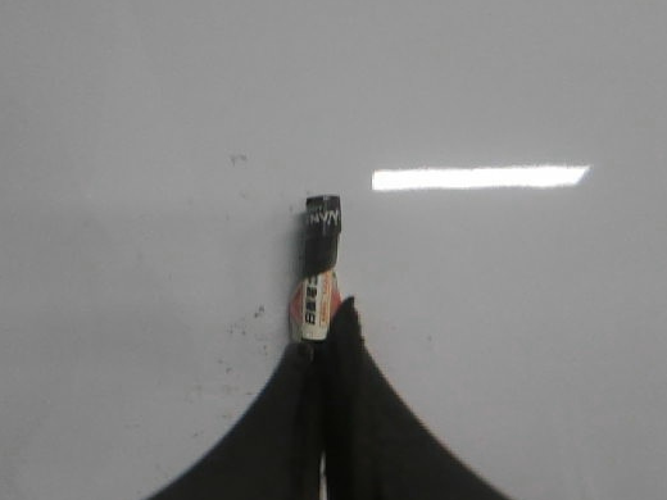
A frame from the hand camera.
Input: Where along the depth axis is the whiteboard located at (x=110, y=157), counting from the camera? Use inches.
Output: About 14.3 inches
Input: Depth estimate for the marker located at (x=318, y=273), please. Use inches.
Output: About 13.4 inches
Input: How far is the surface at (x=657, y=495) from me, looking through this camera? Use inches.
Output: About 14.9 inches
Input: Tell me the distance from the viewpoint to the surface at (x=568, y=92). Use inches.
Output: About 14.1 inches
Input: Taking depth into account, what's the distance between the whiteboard located at (x=110, y=157) and the marker located at (x=318, y=273)? Use inches.
Output: About 5.5 inches
Input: Please tell me the depth of the surface at (x=50, y=159) as seen from the camera. Use inches.
Output: About 14.3 inches
Input: Please tell me the depth of the surface at (x=657, y=237) as seen from the camera. Use inches.
Output: About 14.4 inches
